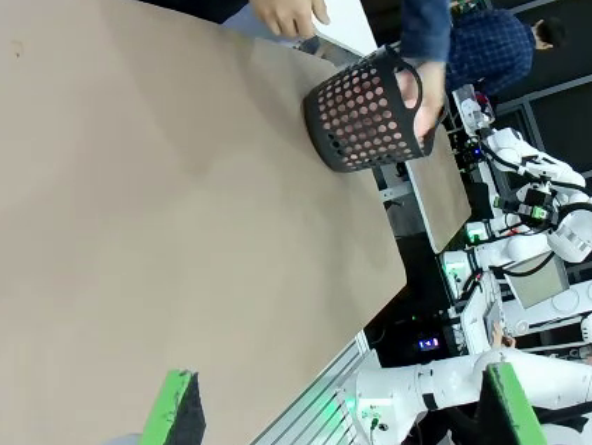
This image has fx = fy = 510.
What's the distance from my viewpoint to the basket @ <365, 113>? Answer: Approx. 0.922 m
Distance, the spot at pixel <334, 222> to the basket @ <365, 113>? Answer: Approx. 0.217 m
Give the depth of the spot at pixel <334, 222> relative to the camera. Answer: Approx. 0.979 m
